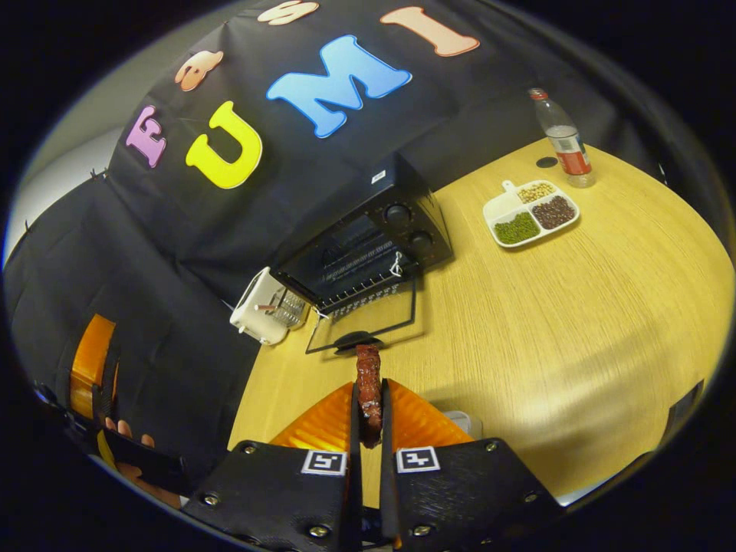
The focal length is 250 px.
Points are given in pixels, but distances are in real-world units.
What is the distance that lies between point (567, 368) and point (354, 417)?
22.7cm

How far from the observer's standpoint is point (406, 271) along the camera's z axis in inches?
16.37

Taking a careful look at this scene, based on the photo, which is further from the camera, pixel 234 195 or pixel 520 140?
pixel 234 195

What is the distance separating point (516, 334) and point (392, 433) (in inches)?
9.19

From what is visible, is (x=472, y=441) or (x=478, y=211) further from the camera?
(x=478, y=211)

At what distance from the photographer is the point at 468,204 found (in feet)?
1.582

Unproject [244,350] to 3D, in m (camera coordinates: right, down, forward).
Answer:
(-0.599, 0.410, 1.050)

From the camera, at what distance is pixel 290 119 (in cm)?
52.5

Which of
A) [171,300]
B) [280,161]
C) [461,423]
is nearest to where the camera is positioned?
[461,423]

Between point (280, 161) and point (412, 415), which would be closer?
point (412, 415)

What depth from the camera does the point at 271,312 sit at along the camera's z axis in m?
0.606

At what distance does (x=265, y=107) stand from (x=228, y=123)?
0.458 feet

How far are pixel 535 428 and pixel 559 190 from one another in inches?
15.45

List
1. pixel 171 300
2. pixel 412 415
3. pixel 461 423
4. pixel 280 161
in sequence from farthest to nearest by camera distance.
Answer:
pixel 171 300
pixel 280 161
pixel 461 423
pixel 412 415

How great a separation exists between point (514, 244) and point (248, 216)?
30.33 inches

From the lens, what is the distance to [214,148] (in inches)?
22.98

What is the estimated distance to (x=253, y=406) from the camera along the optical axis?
0.531m

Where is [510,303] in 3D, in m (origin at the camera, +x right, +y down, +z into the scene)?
(0.183, 0.039, 0.278)

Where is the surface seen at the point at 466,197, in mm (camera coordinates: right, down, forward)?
(222, -202, 503)

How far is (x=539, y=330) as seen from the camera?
8.95 inches

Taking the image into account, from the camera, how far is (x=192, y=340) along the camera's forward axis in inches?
34.56

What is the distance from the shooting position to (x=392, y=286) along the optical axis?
0.426m

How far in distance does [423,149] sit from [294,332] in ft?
2.143
